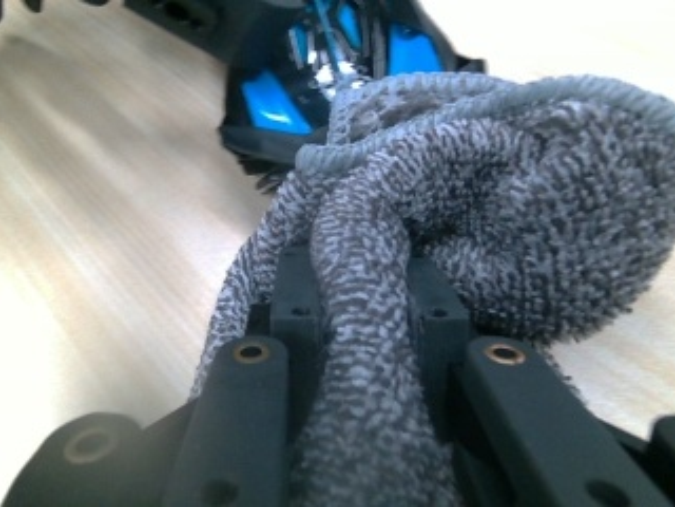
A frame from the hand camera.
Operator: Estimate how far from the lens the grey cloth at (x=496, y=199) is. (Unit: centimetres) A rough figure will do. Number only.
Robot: 8
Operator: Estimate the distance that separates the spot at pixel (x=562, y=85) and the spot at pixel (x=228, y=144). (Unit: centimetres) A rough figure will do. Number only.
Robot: 7
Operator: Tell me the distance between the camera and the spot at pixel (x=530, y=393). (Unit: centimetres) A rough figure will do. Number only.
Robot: 6
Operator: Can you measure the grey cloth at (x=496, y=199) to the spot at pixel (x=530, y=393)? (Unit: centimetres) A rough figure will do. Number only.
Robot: 4
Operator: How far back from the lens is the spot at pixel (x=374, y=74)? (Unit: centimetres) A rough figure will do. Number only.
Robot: 12
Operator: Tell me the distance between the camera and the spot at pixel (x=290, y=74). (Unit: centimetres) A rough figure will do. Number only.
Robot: 13
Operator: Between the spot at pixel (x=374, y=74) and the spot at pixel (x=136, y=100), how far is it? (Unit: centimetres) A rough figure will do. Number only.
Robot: 9
